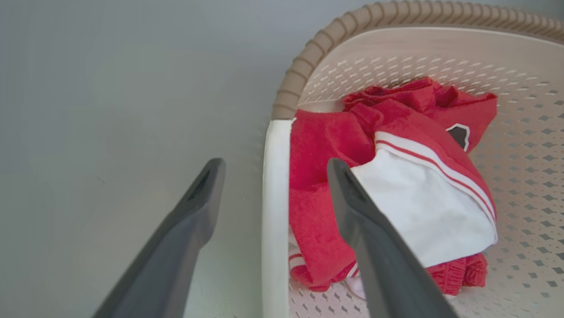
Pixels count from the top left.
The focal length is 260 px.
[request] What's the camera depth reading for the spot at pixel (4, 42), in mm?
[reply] 195
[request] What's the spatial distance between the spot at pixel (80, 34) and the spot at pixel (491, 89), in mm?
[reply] 365
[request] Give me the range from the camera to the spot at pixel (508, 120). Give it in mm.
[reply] 241
